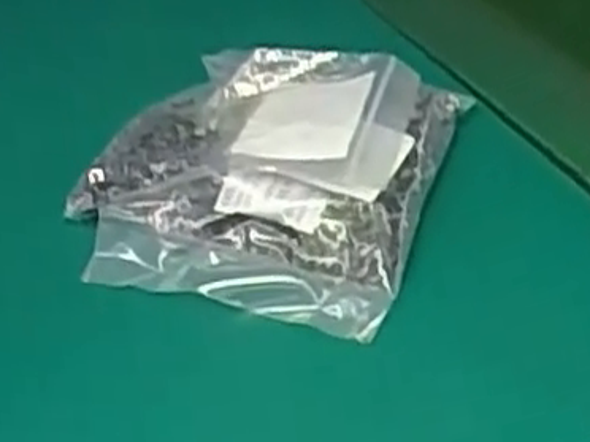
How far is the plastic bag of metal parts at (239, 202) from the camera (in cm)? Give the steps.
Edge pixels: (79, 176), (412, 248)
Actual size ≈ 14.8 cm
Apparent size = √((412 − 79)² + (248 − 176)²) = 341 px
Focal length ≈ 1080 px
Depth = focal length × actual size ÷ apparent size = 1080 × 14.8 ÷ 341 = 46.9 cm
